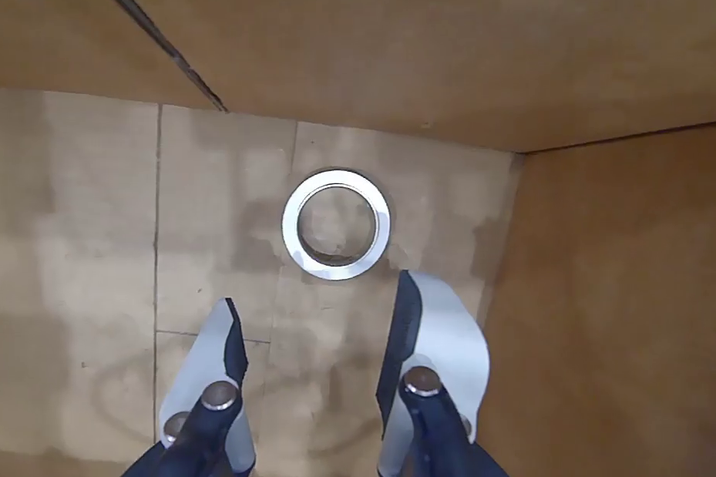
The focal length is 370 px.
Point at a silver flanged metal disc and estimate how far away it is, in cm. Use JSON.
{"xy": [325, 180], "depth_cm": 18.1}
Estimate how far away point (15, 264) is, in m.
0.192
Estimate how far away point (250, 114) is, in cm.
17.8
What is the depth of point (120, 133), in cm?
17.9
